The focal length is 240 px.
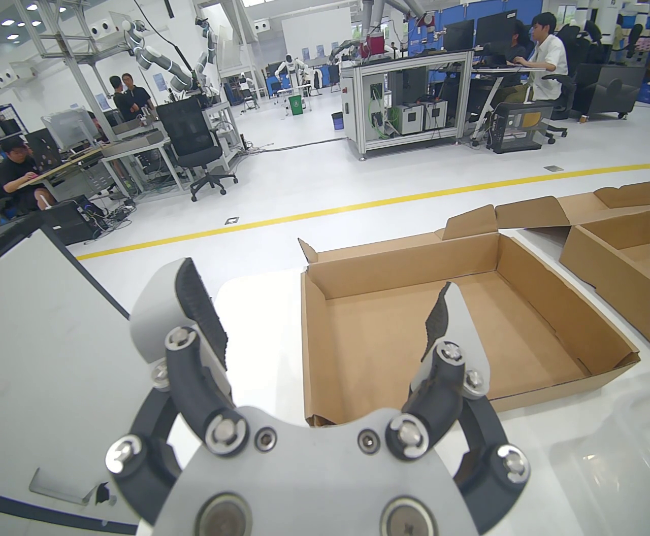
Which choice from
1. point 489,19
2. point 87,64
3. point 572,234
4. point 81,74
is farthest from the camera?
point 87,64

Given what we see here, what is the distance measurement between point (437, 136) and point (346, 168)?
3.768ft

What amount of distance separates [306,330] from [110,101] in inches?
241.84

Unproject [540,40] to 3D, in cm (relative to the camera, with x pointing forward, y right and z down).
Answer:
(214.1, 229.7, -236.5)

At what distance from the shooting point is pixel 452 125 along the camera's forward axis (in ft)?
9.394

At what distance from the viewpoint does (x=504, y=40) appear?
2.123 meters

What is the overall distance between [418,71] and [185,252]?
3361mm

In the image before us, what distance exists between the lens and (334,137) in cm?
372.8

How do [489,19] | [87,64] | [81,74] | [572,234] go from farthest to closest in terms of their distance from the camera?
[87,64] → [81,74] → [489,19] → [572,234]

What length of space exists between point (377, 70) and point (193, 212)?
2.440 meters

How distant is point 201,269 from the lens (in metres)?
1.845

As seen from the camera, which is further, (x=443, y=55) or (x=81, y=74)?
(x=81, y=74)

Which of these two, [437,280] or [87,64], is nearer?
[437,280]

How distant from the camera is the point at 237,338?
394 millimetres

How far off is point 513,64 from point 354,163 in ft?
6.196

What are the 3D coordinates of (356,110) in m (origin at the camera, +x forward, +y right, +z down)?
(2.637, 0.451, -1.779)

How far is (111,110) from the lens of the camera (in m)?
3.974

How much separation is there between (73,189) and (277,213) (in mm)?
2696

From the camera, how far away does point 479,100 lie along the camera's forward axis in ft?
8.709

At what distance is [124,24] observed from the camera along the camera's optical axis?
245.1 centimetres

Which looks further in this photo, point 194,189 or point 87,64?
point 87,64

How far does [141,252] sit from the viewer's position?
220.6cm

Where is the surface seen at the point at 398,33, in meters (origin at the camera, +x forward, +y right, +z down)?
(3.977, 1.440, -4.162)
